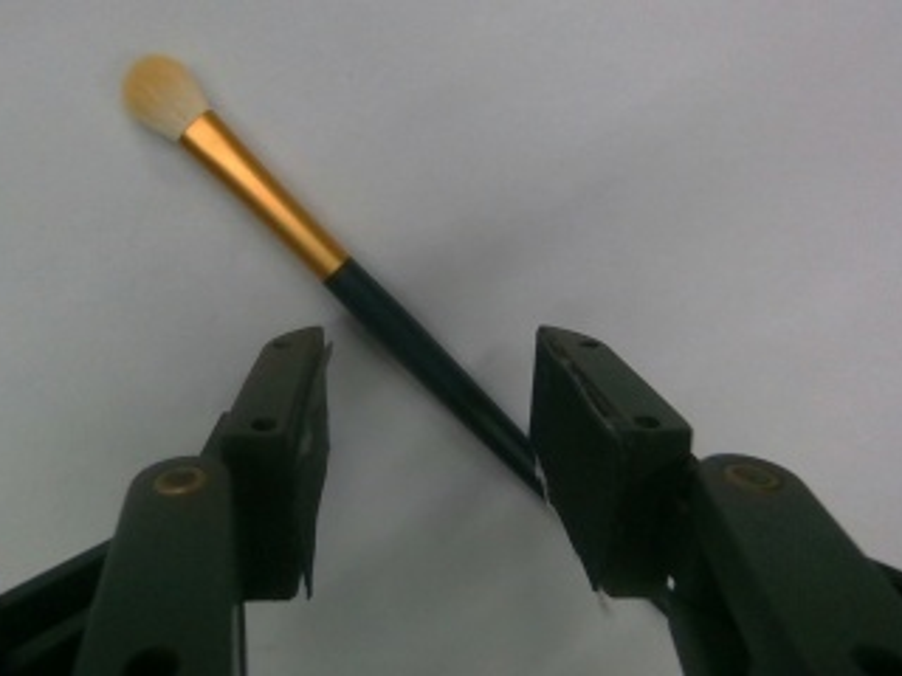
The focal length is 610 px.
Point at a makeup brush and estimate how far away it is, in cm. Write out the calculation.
Pixel: (167, 102)
Opposite edges: (133, 66), (534, 466)
Span in pixels = √((534 − 133)² + (466 − 66)²) = 566 px
Real span ≈ 10.6 cm
Distance = focal length × real span / span in pixels = 610 × 10.6 / 566 = 11.4 cm
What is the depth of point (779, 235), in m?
0.131
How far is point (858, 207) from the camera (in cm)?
13.3
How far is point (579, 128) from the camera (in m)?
0.121
